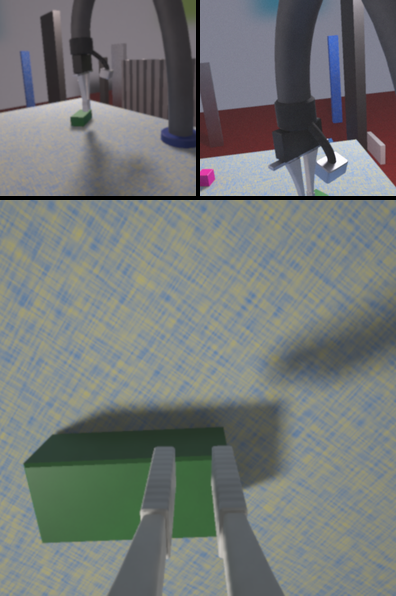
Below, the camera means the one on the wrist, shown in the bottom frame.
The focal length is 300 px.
Please report the left/right offset of the block from the gripper. A rough figure will do. Reply in plain English.
Answer:
4 cm to the left, more or less.
depth from camera for the block
A rough figure will do. Reply in plain English.
Answer:
Roughly 13 cm.
Which one, up or down in the camera frame, makes the tool point straight at the block? Reply in plain English.
Answer:
Shift down.
